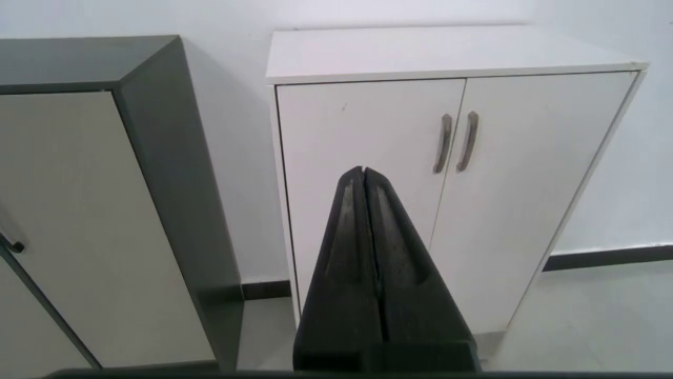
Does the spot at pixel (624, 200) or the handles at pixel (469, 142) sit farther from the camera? the spot at pixel (624, 200)
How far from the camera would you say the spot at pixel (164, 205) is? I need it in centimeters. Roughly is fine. around 51 centimeters
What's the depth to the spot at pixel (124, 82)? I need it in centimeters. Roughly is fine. around 41 centimeters
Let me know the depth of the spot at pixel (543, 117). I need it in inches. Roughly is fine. around 19 inches
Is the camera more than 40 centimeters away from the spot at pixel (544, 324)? yes
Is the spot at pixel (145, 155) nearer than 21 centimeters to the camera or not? no
